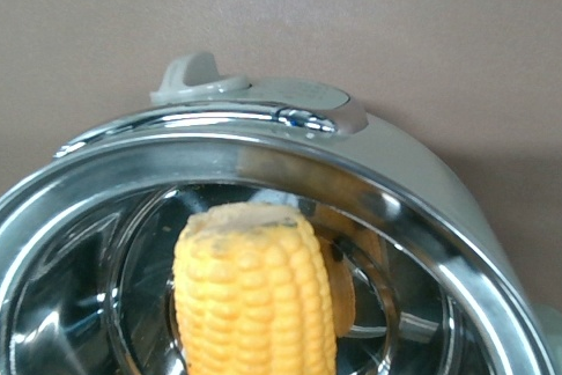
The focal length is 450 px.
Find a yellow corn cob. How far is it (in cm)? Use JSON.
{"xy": [256, 326], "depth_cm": 11.9}
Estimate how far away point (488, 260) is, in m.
0.13
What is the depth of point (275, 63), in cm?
24.9
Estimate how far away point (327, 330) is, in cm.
12.9
